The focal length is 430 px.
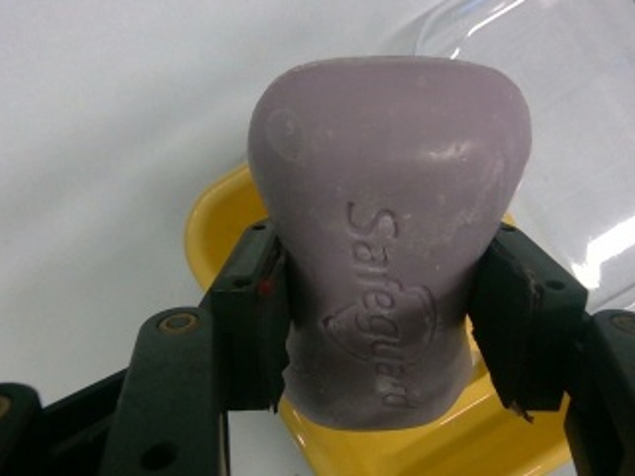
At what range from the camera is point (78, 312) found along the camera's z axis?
0.572ft

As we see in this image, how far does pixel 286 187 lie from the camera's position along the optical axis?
0.077 metres

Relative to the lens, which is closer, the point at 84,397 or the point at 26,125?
the point at 84,397

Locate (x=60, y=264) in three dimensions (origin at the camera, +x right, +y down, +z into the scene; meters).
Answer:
(-0.101, 0.011, 0.174)

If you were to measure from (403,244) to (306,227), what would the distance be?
0.018 m

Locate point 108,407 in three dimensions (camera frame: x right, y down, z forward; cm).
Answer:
(-3.3, 2.7, 6.9)

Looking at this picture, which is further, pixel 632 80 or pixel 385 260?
pixel 632 80

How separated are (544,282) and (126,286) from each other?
0.503ft

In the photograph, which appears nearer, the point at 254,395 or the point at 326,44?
the point at 254,395

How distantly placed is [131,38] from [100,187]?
0.059 m

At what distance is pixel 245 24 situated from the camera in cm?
16.8

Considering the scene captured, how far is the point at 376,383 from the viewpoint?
0.294 ft

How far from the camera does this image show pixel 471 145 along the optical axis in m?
0.070

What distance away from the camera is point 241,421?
0.170 metres

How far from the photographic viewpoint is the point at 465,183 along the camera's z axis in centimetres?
7.1

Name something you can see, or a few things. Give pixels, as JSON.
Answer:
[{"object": "clear lid", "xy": [604, 127]}]

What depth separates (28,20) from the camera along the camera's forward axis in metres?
0.173

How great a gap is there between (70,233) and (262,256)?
0.125m
